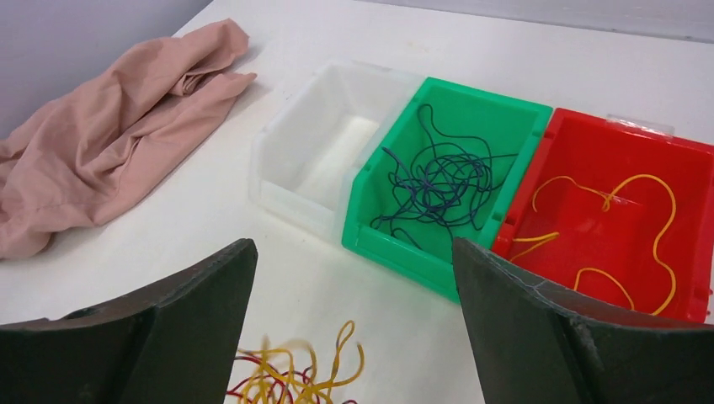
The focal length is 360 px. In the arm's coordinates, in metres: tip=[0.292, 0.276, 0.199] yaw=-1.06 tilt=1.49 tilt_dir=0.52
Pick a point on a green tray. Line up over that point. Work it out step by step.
Green tray: pixel (507, 119)
Where the gripper would land: (396, 350)
Error right in the picture ≈ 0.120 m
Error up in the picture ≈ 0.184 m
Picture right, in the arm's axes = (cos(yaw), sin(yaw)) = (cos(-1.06), sin(-1.06)) = (0.489, -0.872)
Picture up, in the arm's axes = (-sin(yaw), cos(yaw)) = (0.872, 0.489)
Move = error right · picture right + error up · picture up = 0.120 · (0.489, -0.872) + 0.184 · (0.872, 0.489) = (0.219, -0.015) m
Target = tip + move = (0.292, 0.276) + (0.219, -0.015) = (0.511, 0.261) m
Length of the move = √(0.219² + (-0.015)²) = 0.220 m
Already lined up (within 0.02 m)? 0.220 ≥ 0.02, so no
